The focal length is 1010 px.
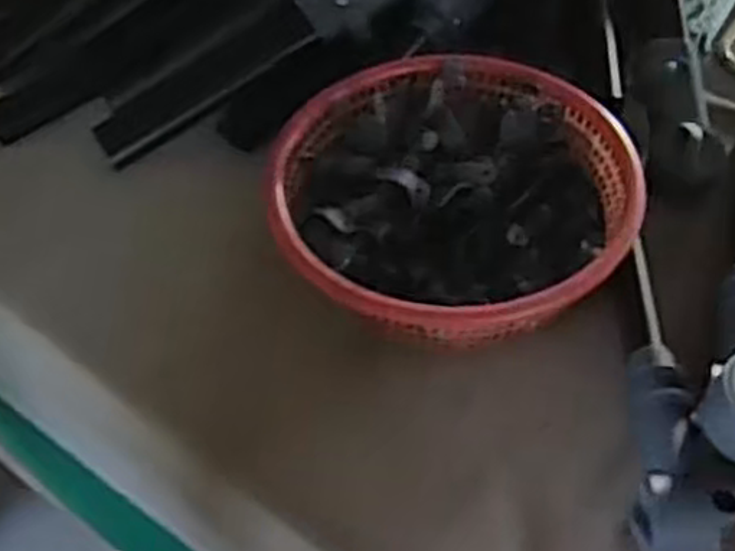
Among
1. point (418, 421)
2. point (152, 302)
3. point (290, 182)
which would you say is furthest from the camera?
point (152, 302)

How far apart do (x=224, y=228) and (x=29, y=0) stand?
1.206 ft

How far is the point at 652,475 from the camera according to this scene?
2.256 ft

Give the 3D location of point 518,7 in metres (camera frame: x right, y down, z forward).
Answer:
(0.152, -0.271, 1.002)

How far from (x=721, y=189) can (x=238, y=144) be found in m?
0.458

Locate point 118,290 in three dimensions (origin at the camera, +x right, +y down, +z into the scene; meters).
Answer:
(-0.229, 0.013, 0.966)

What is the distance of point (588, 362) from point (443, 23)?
38.6 cm

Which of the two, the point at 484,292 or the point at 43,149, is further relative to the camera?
the point at 43,149

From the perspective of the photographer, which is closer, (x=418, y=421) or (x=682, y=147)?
(x=418, y=421)

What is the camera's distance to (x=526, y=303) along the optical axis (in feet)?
2.564

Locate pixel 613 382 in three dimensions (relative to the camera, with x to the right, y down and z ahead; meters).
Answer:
(0.196, 0.086, 0.803)

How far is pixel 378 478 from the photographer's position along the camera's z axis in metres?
0.745

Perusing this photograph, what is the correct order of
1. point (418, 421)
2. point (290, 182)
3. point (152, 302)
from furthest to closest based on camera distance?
point (152, 302)
point (290, 182)
point (418, 421)

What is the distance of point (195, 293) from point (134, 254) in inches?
2.84

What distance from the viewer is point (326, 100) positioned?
2.949 feet

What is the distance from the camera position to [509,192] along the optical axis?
850mm

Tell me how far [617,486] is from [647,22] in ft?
1.647

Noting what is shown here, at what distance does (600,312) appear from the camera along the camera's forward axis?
0.857 metres

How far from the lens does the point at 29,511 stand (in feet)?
5.217

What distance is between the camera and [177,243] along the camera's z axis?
0.971 meters

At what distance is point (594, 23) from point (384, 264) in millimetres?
352

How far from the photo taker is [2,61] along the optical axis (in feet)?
3.506
